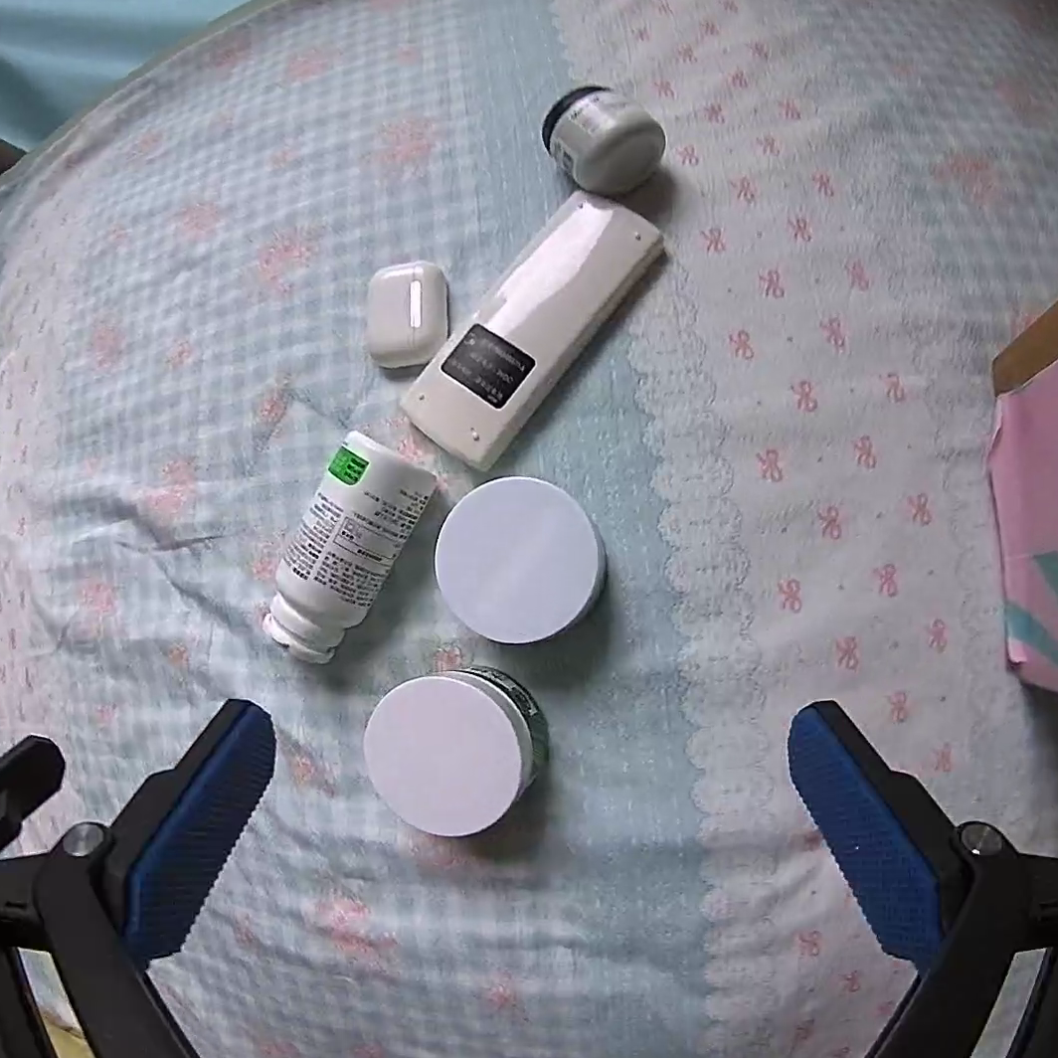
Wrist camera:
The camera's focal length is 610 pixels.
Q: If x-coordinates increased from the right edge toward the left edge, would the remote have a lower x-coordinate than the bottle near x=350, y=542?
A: yes
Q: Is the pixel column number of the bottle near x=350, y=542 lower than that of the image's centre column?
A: yes
